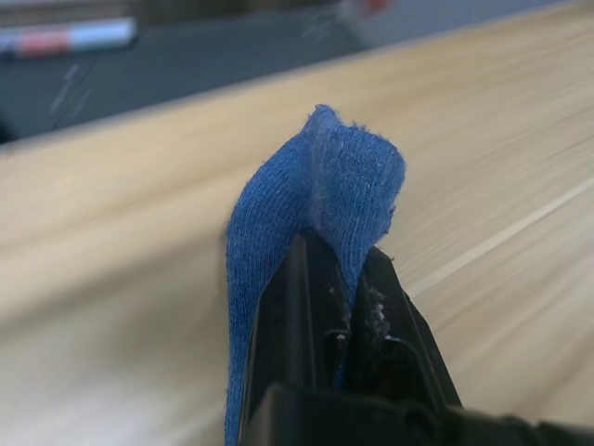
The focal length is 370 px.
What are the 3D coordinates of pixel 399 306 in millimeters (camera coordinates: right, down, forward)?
(19, 15, 66)

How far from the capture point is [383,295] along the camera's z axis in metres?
0.067

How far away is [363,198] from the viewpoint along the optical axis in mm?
72

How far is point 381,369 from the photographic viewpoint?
62 millimetres

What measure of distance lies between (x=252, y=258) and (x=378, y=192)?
0.049 metres

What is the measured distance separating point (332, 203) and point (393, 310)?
0.024m

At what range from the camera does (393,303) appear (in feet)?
0.218

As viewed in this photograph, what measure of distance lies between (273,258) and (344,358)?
4.5cm

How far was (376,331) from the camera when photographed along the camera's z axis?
62 millimetres

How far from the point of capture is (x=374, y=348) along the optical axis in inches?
2.43

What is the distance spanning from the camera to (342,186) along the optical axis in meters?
0.074

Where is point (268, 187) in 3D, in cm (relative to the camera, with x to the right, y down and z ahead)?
(-0.8, -1.1, 11.1)

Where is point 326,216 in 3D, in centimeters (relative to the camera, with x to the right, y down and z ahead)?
(0.6, -0.1, 7.8)

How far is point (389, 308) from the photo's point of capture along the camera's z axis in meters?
0.065

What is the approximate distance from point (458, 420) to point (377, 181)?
0.043m

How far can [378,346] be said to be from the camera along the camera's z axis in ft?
0.201

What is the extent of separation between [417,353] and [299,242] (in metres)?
0.030
